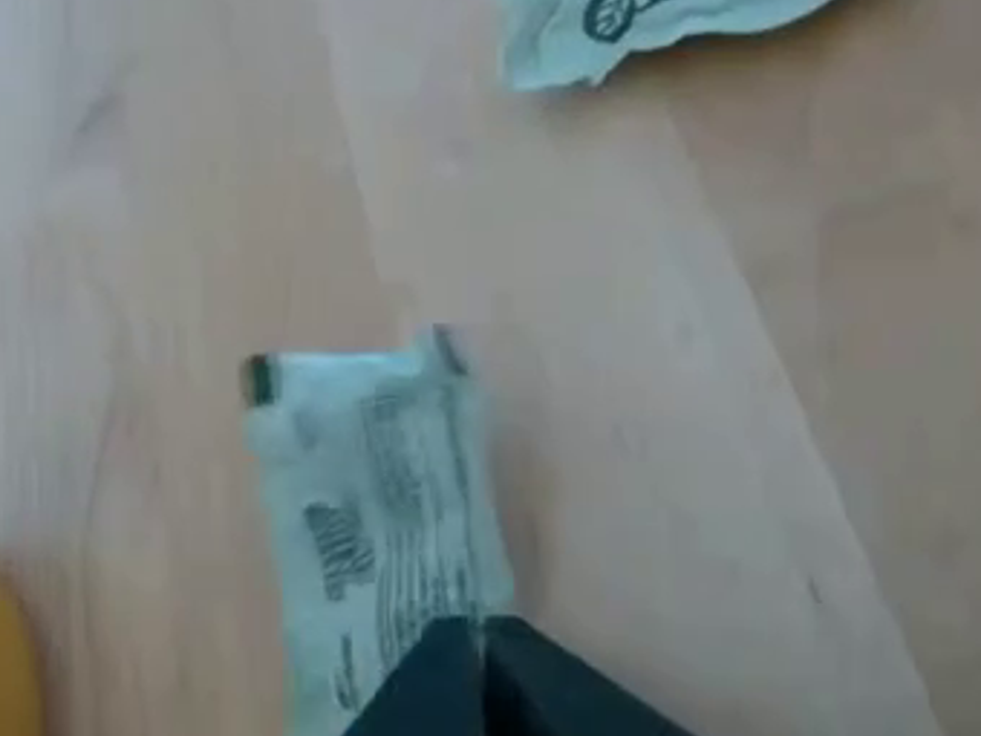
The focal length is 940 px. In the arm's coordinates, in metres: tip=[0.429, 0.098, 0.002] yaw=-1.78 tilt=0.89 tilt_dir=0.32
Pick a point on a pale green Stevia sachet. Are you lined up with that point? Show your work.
Pale green Stevia sachet: pixel (595, 7)
Spot straight below the gripper: (506, 662)
Offset right in the picture ≈ 0.022 m
Offset up in the picture ≈ 0.093 m
Picture right, in the arm's axes = (cos(yaw), sin(yaw)) = (cos(-1.78), sin(-1.78)) = (-0.208, -0.978)
Picture up, in the arm's axes = (-sin(yaw), cos(yaw)) = (0.978, -0.208)
Move = offset right × picture right + offset up × picture up = 0.022 × (-0.208, -0.978) + 0.093 × (0.978, -0.208) = (0.086, -0.041) m
New position = tip + move = (0.429, 0.098) + (0.086, -0.041) = (0.515, 0.057) m
Length of the move = √(0.086² + (-0.041)²) = 0.095 m
Lined up (within 0.02 m)? 0.095 ≥ 0.02, so no
